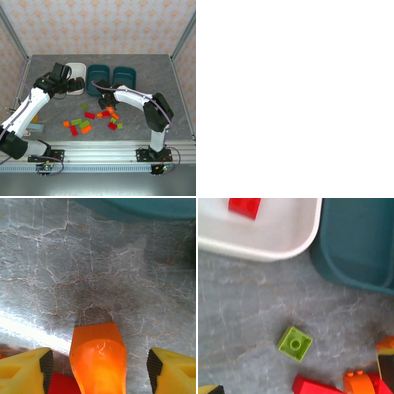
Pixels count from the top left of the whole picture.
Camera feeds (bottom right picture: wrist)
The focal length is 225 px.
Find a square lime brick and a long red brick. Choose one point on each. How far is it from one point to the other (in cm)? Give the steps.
Square lime brick: pixel (295, 343), depth ≈ 27.6 cm
Long red brick: pixel (319, 392), depth ≈ 27.1 cm
Difference in the image plane ≈ 6.5 cm
Depth difference = 27.6 − 27.1 = 0.5 cm
Straight-line distance = √(difference in the image plane² + depth difference²) = √(6.5² + 0.5²) = 6.5 cm
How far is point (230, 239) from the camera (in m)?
0.263
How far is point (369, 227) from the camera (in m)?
0.344
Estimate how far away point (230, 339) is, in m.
0.262
